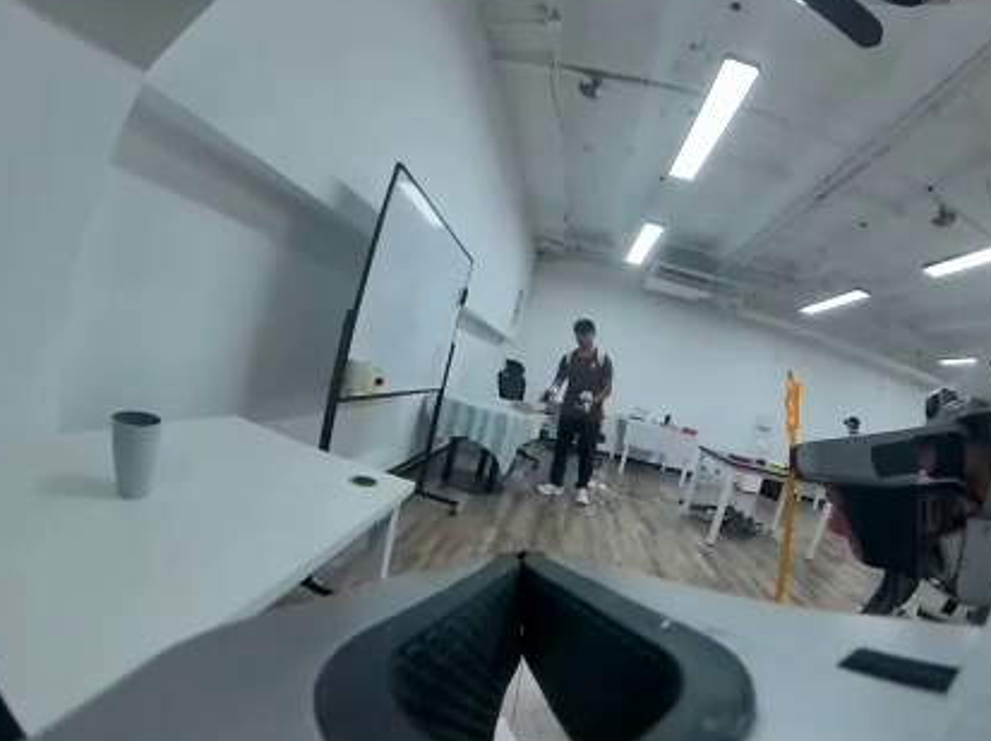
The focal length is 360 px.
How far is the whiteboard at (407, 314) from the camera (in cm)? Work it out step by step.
True span ~ 87.3 cm
Edge pixels: (387, 393), (434, 209)
Span in the image = sqrt((434 - 387)**2 + (393 - 209)**2) = 190 px
Depth = focal length * true span / span in the image = 360 * 87.3 / 190 = 165.4 cm
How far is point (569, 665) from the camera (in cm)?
8.1
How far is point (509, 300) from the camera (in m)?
4.441
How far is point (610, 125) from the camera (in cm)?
264.3
